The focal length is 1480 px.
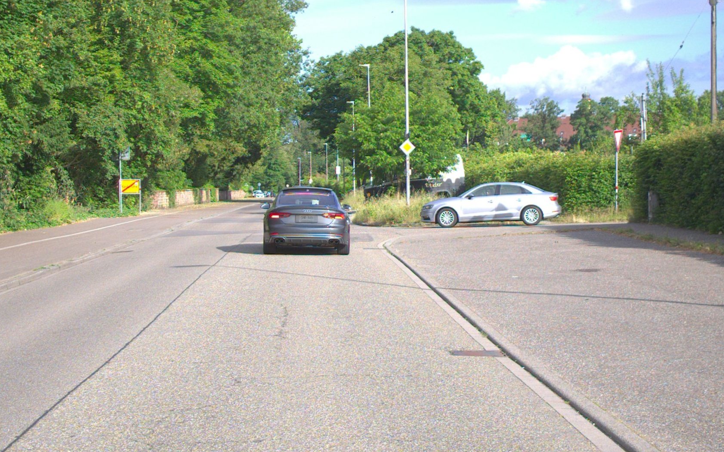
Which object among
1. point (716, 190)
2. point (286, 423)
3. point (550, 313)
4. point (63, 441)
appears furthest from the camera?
point (716, 190)

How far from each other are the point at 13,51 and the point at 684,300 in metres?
25.6

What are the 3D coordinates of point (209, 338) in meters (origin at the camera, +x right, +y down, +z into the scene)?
(-1.57, 1.15, 15.23)

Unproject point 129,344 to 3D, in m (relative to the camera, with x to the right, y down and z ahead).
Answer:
(-2.35, 1.19, 14.91)

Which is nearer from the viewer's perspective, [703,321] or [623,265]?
[703,321]

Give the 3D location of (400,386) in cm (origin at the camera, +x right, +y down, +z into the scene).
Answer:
(31, 127, 1172)

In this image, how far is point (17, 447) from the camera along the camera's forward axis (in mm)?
8790

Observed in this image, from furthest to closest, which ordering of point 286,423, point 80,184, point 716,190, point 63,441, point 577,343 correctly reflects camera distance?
point 80,184, point 716,190, point 577,343, point 286,423, point 63,441

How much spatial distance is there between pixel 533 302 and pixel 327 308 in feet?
8.84

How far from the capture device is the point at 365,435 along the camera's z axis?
30.6ft

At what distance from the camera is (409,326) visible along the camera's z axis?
16.6 m

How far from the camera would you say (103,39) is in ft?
223

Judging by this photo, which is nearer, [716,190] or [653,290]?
[653,290]

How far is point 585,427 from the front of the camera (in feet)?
32.6

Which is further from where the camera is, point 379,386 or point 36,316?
point 36,316

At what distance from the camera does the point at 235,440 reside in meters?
9.09

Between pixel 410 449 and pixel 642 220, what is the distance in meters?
32.3

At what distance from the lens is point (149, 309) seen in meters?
18.7

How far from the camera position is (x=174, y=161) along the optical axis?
76511mm

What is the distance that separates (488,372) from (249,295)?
8.40 meters

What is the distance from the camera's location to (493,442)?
922cm

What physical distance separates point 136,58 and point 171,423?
213 ft

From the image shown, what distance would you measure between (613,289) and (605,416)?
1061cm
